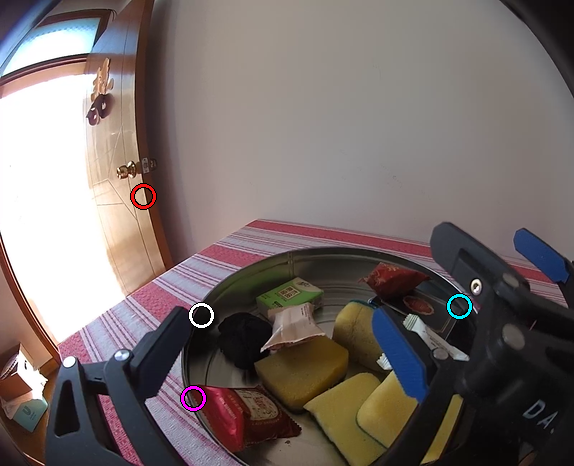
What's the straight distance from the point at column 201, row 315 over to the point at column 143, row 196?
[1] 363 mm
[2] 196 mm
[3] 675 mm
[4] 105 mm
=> [3] 675 mm
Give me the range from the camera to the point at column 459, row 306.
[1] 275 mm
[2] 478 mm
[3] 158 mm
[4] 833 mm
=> [3] 158 mm
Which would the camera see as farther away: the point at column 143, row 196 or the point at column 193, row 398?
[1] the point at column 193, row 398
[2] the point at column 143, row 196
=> [2] the point at column 143, row 196
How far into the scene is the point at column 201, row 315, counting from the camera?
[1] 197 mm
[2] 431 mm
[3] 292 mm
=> [1] 197 mm
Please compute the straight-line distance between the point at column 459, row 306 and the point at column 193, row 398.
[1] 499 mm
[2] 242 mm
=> [2] 242 mm
